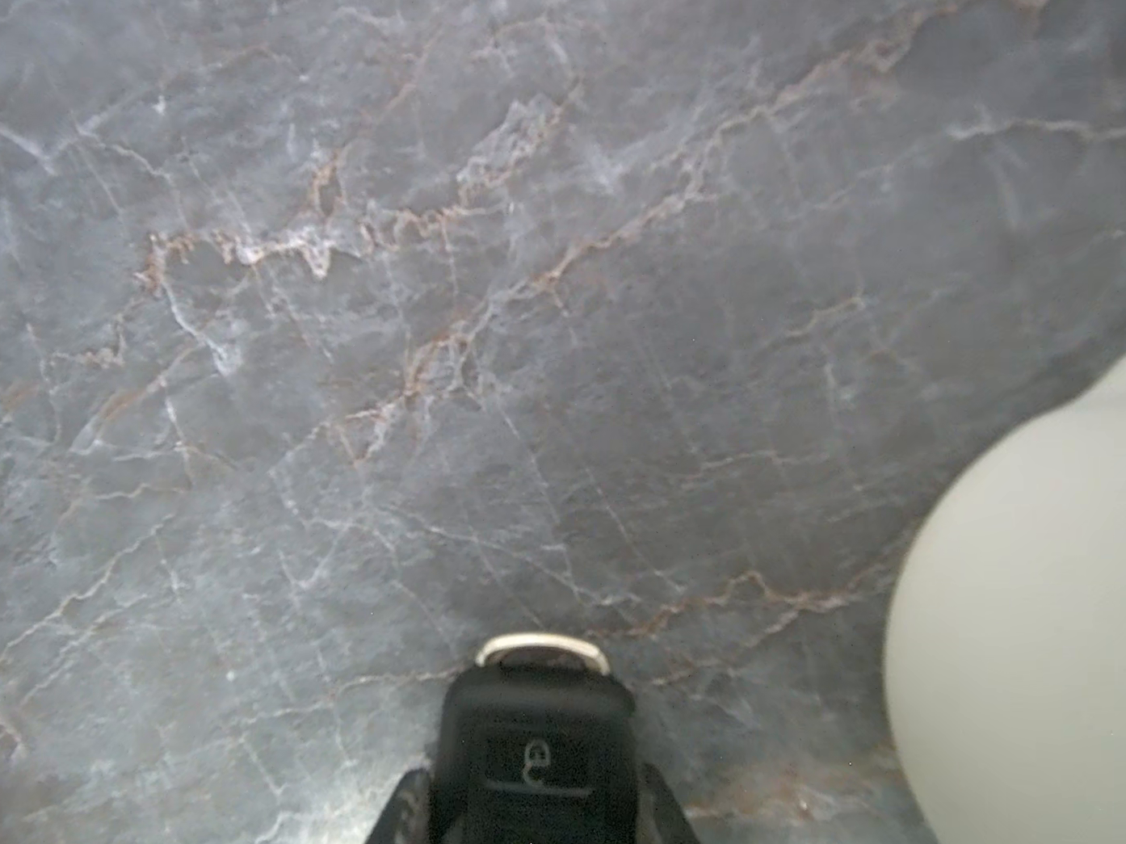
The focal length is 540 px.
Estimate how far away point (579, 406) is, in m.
0.097
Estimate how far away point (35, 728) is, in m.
0.111
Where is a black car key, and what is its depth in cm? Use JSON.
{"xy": [531, 829], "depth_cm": 7.8}
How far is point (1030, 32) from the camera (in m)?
0.087
